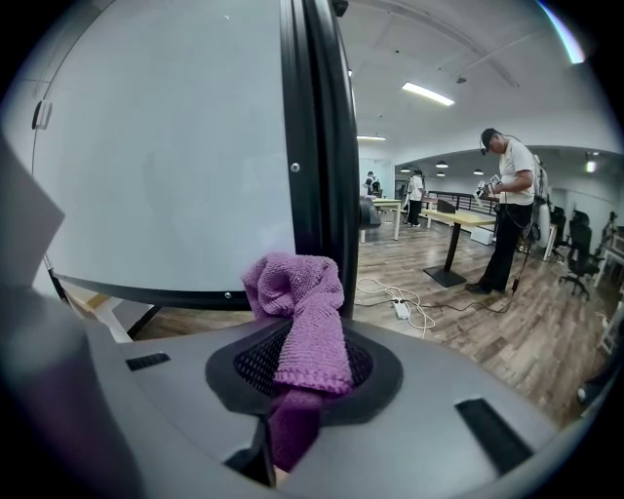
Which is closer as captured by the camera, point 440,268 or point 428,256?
point 440,268

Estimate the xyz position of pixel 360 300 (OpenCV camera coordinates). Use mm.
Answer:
(472, 502, 1257)

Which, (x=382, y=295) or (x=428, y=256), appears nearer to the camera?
(x=382, y=295)

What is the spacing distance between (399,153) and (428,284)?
4688 millimetres

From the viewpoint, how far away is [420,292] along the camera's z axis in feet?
3.938

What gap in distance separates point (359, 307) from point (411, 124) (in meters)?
5.185

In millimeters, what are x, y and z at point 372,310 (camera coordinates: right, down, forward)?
(542, 545, 1125)

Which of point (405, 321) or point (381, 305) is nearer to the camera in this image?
point (405, 321)

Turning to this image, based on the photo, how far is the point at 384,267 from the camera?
5.668 ft

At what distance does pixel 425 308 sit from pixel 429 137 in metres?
4.812

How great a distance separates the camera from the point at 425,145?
10.624ft

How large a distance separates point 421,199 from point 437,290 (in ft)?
10.162

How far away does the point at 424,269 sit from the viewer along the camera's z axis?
152.9cm

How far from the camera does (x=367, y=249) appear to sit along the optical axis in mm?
2262

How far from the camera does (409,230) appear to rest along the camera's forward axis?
3.126 m

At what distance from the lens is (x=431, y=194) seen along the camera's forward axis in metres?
3.909

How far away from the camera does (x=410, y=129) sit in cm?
318.8
